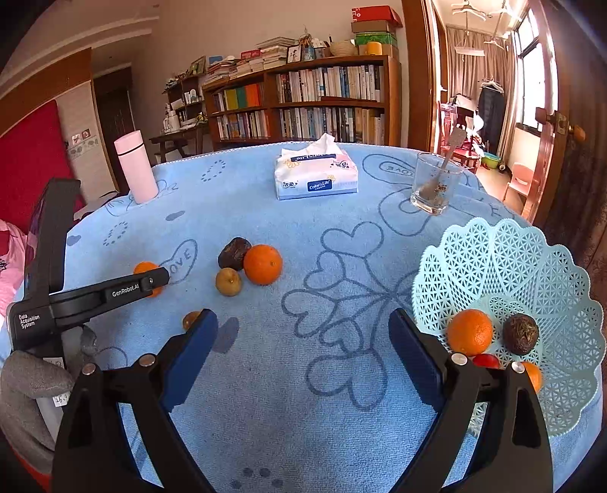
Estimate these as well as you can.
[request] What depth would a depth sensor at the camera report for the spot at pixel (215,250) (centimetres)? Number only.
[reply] 27.5
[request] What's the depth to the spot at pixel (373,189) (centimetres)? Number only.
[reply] 36.0
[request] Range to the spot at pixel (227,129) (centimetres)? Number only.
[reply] 179.9
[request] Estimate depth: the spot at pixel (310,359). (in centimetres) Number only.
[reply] 16.6
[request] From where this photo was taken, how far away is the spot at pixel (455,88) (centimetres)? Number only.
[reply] 300.4
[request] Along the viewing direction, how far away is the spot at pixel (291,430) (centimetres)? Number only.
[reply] 12.3
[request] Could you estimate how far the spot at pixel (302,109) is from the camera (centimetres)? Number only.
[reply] 129.4
